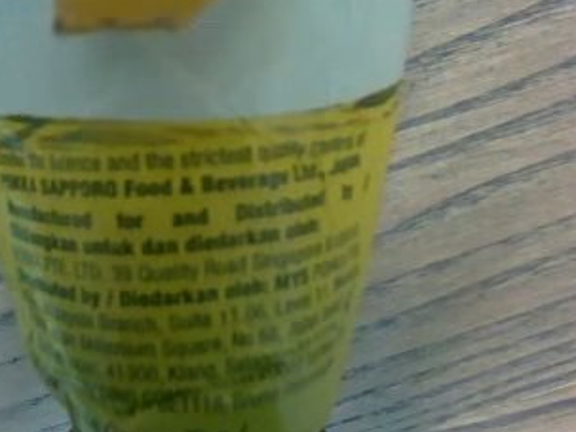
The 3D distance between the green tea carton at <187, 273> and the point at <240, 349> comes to 0.01 m.
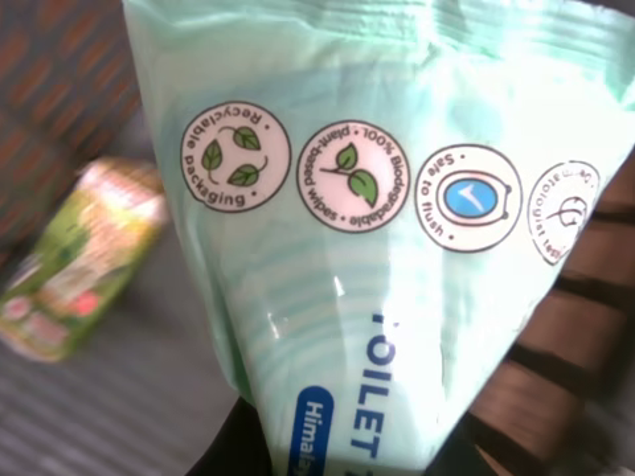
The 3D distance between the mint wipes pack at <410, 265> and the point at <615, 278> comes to 0.13 m.
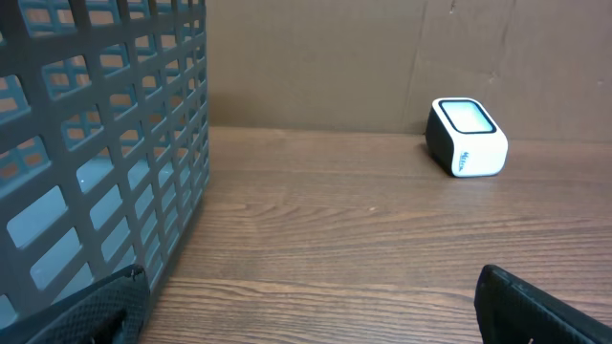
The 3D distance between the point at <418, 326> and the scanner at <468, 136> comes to 0.30 m.
